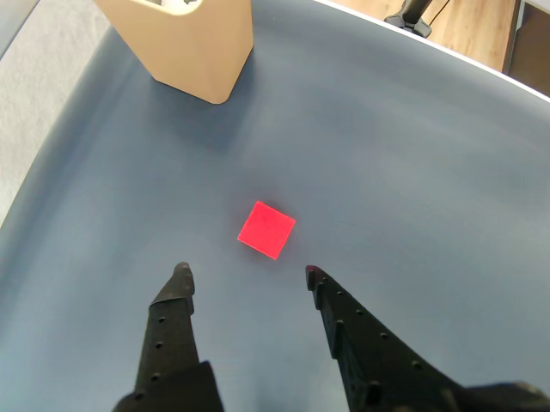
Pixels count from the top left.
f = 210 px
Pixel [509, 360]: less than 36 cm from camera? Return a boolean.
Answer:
True
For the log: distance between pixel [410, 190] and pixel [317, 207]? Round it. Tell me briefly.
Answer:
About 9 cm.
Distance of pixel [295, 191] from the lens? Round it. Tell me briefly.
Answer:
Roughly 21 cm.
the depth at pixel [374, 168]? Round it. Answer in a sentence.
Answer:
I'd estimate 21 cm.
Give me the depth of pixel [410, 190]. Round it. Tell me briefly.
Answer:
21 cm.
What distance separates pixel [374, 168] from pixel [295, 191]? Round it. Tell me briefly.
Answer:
Just about 8 cm.
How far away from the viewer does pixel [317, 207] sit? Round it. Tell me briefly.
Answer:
21 cm, roughly.
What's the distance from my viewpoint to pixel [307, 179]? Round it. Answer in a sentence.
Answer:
It's roughly 21 cm from the lens.
